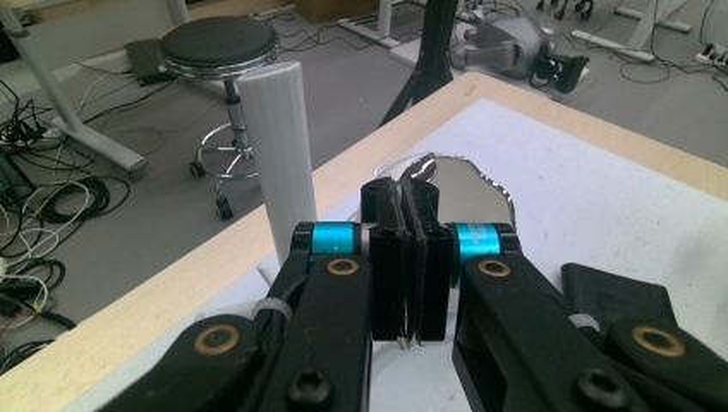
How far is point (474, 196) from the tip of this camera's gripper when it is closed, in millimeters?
239

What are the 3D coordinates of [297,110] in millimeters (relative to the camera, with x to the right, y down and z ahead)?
(-22, -32, 126)

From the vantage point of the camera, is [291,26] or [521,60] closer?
[521,60]

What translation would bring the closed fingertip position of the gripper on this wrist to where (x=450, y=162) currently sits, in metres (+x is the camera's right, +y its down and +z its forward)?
(0.066, -0.046, 0.214)

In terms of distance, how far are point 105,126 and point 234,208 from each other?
0.808 meters

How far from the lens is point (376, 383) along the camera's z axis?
295mm

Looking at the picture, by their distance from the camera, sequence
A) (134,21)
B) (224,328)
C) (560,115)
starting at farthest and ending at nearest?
(134,21) → (560,115) → (224,328)

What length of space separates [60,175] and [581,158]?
1.642 m

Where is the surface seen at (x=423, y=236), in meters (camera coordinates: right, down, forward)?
(0.013, 0.007, 0.084)

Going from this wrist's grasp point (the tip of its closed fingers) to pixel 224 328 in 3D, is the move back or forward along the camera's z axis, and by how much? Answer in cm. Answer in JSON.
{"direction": "back", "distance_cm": 5.4}

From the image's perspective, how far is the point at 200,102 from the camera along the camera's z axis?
1.736m

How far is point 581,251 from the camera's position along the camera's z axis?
39.5 centimetres

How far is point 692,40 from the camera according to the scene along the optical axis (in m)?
2.316

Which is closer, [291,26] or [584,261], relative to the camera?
[584,261]

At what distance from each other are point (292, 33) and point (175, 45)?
1449 millimetres

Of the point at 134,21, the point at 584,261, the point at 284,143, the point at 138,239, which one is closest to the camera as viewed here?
the point at 284,143

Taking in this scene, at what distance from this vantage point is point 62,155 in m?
1.430

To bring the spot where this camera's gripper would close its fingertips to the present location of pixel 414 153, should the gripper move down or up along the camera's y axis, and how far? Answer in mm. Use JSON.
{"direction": "up", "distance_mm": 78}

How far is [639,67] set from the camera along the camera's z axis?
2.071 m

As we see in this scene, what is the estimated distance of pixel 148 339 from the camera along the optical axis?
33.3 centimetres

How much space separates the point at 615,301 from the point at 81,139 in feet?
5.627

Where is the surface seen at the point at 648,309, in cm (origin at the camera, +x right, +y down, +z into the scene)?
(25.3, 9.2, 32.9)

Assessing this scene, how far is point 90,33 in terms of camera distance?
1410 millimetres

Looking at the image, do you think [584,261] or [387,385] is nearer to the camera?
[387,385]

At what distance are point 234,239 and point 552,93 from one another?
1875 millimetres

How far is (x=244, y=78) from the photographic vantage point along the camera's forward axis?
11.7 cm

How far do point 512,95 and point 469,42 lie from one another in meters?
1.556
